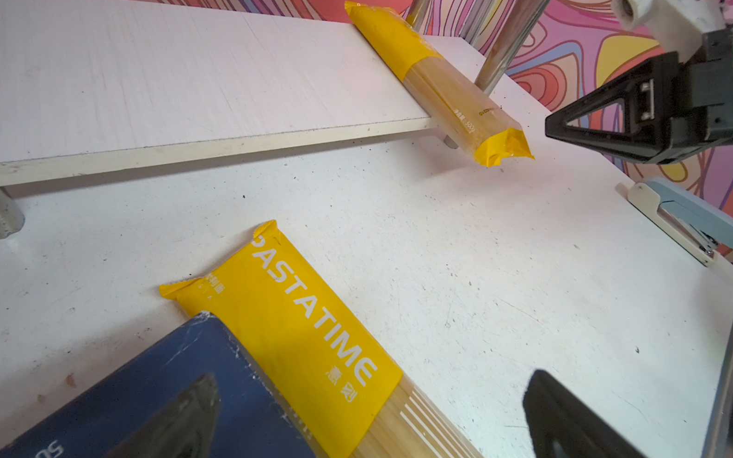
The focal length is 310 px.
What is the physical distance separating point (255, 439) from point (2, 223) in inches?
8.57

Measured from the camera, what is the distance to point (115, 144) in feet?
0.646

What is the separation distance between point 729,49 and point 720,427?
1.083 feet

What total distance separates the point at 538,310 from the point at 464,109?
203mm

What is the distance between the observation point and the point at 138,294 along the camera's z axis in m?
0.214

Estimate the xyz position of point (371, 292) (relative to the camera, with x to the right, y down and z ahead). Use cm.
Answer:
(0.5, 5.0, 26.6)

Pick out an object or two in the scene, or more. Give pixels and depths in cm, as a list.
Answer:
- stapler (686,217): 47.3 cm

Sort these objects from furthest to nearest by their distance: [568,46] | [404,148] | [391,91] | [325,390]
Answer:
[568,46] → [404,148] → [391,91] → [325,390]

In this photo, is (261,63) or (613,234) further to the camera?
(613,234)

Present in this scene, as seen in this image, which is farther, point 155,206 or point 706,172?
point 706,172

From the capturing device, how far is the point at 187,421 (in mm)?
85

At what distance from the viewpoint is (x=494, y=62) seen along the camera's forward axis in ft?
1.183

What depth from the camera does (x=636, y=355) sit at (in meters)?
0.324

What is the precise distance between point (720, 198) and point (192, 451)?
0.818 metres

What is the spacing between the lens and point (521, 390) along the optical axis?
0.849 ft

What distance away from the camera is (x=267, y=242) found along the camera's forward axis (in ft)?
0.772

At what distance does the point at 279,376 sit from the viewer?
7.44 inches

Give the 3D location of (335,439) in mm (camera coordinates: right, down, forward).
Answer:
(-17, 109, 179)
